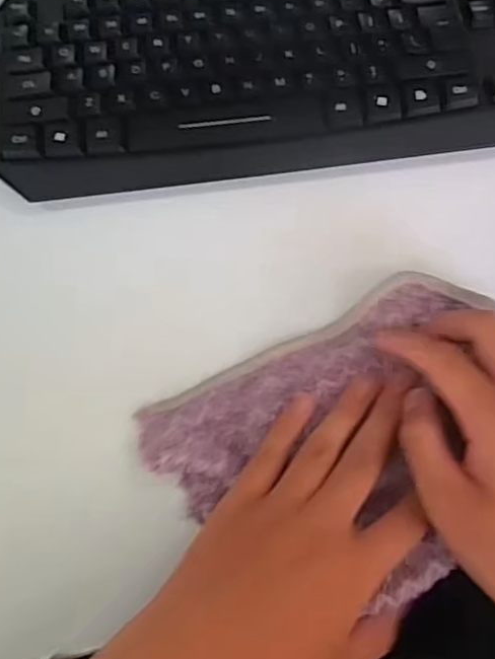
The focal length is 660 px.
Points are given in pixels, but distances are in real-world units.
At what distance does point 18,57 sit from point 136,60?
7.1cm

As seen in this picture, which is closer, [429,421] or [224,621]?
[224,621]

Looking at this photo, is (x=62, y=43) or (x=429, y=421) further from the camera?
(x=62, y=43)

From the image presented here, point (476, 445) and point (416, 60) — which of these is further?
point (416, 60)

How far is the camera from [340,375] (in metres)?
0.339

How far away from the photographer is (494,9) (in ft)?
1.270

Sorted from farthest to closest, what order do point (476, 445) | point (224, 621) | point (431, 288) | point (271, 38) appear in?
1. point (271, 38)
2. point (431, 288)
3. point (476, 445)
4. point (224, 621)

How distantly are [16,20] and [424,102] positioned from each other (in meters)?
0.257

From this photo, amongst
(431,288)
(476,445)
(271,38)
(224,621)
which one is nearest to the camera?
(224,621)

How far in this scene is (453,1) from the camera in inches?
15.45

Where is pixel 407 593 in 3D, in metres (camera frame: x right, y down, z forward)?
(0.073, 0.117, 0.301)

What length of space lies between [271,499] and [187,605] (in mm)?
58

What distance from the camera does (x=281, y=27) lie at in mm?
396

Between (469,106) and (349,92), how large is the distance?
0.073 m

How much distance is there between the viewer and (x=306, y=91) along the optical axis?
0.379 m

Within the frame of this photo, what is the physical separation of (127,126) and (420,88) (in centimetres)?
17.5

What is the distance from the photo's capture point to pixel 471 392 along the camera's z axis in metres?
0.284

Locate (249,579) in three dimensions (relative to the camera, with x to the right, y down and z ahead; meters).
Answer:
(0.002, 0.096, 0.269)

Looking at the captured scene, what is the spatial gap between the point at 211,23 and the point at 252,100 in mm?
65

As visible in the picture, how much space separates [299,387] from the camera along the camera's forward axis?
0.339m

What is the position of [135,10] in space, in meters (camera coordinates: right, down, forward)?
(-0.070, -0.203, 0.409)

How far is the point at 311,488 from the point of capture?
301 millimetres

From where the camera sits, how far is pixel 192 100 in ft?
1.264
